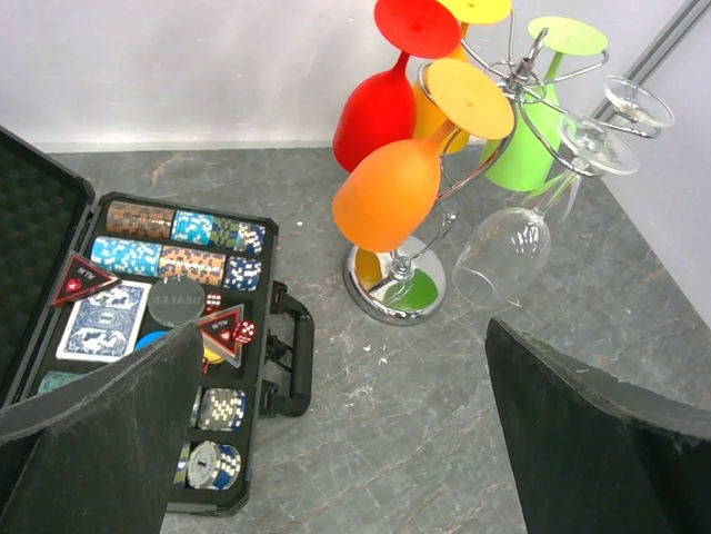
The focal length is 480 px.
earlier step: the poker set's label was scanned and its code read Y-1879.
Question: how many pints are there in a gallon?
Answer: 8 pints

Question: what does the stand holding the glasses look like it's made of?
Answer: it looks like it's made of shiny chrome-coloured metal.

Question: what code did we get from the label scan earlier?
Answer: Y-1879

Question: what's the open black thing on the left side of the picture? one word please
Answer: case

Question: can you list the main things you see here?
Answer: poker chips, case, cards, dice, goblets, metal stand

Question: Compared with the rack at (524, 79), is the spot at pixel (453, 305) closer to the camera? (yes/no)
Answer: no

